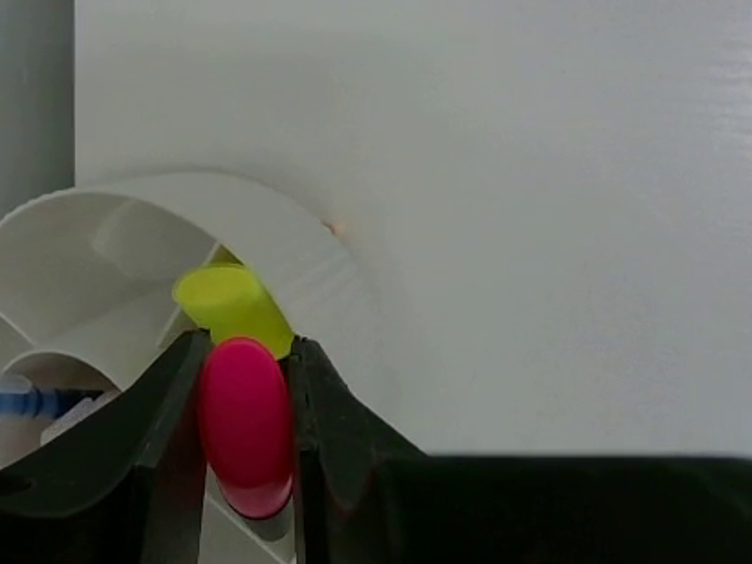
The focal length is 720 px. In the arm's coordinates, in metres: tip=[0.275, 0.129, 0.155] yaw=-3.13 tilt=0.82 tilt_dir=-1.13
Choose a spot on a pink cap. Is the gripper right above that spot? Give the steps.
Pink cap: at (246, 411)
Spot straight below the gripper: (247, 350)
Gap right in the picture ≈ 0.009 m
Gap up in the picture ≈ -0.006 m
Picture right, in the arm's axes = (cos(yaw), sin(yaw)) = (cos(-3.13), sin(-3.13)) = (-1.000, -0.012)
Picture up, in the arm's axes = (-sin(yaw), cos(yaw)) = (0.012, -1.000)
Move = gap right × picture right + gap up × picture up = 0.009 × (-1.000, -0.012) + (-0.006) × (0.012, -1.000) = (-0.009, 0.006) m
Goal = tip + move = (0.275, 0.129) + (-0.009, 0.006) = (0.266, 0.135) m
Distance to move = √((-0.009)² + 0.006²) = 0.011 m
Lined up (within 0.02 m)? 0.011 < 0.02, so yes
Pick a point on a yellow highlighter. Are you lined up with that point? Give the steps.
Yellow highlighter: at (222, 297)
Spot straight below the gripper: (247, 350)
Gap right in the picture ≈ -0.027 m
Gap up in the picture ≈ 0.002 m
Picture right, in the arm's axes = (cos(yaw), sin(yaw)) = (cos(-3.13), sin(-3.13)) = (-1.000, -0.012)
Picture up, in the arm's axes = (-sin(yaw), cos(yaw)) = (0.012, -1.000)
Move = gap right × picture right + gap up × picture up = -0.027 × (-1.000, -0.012) + 0.002 × (0.012, -1.000) = (0.027, -0.002) m
Goal = tip + move = (0.275, 0.129) + (0.027, -0.002) = (0.302, 0.127) m
Distance to move = √(0.027² + (-0.002)²) = 0.027 m
Lined up (within 0.02 m)? 0.027 ≥ 0.02, so no
